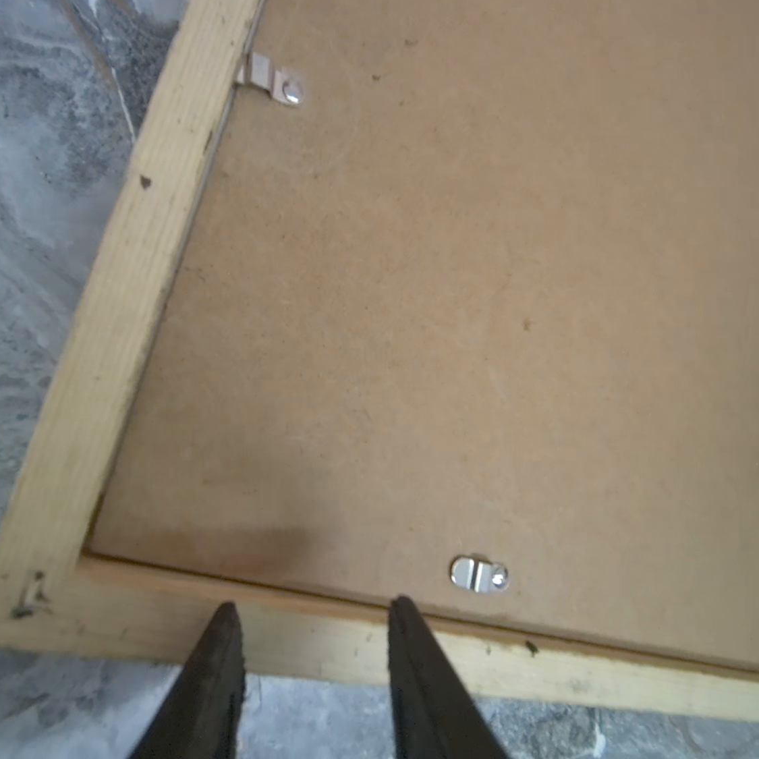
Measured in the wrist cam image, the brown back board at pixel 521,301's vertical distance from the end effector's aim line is 4.0 centimeters up.
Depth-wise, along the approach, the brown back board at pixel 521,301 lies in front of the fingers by 7.7 centimeters.
